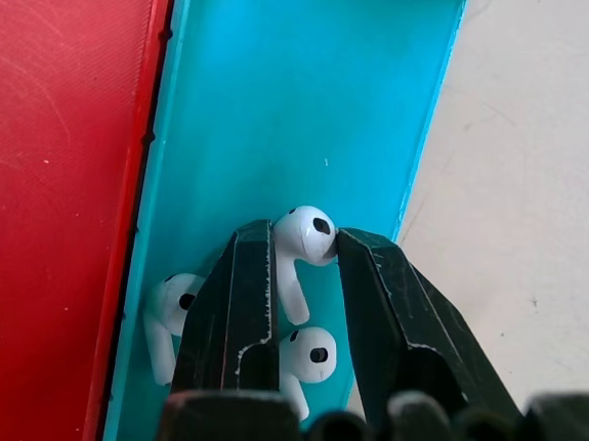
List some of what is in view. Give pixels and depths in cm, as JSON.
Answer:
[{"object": "teal tray", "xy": [365, 143], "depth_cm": 12.5}]

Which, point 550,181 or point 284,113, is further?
point 550,181

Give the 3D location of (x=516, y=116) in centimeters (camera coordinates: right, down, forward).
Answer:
(8.1, -3.8, 14.9)

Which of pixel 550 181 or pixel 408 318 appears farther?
pixel 550 181

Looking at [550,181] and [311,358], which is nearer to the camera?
[311,358]

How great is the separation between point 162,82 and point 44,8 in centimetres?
3.2

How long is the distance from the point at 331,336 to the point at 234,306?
0.057 m

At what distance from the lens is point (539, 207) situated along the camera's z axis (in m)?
0.156

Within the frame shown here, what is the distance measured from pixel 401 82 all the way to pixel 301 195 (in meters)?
0.047

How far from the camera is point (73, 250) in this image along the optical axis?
97 mm

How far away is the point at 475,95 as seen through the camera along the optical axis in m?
0.144

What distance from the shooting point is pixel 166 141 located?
8.8 centimetres

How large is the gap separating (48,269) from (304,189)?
0.230 ft

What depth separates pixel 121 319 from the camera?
0.277 feet

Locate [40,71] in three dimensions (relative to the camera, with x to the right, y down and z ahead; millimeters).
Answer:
(-54, -32, 83)

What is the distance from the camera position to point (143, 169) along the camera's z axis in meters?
0.088

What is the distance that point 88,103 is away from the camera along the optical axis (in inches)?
3.50

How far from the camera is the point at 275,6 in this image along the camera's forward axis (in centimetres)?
10.4
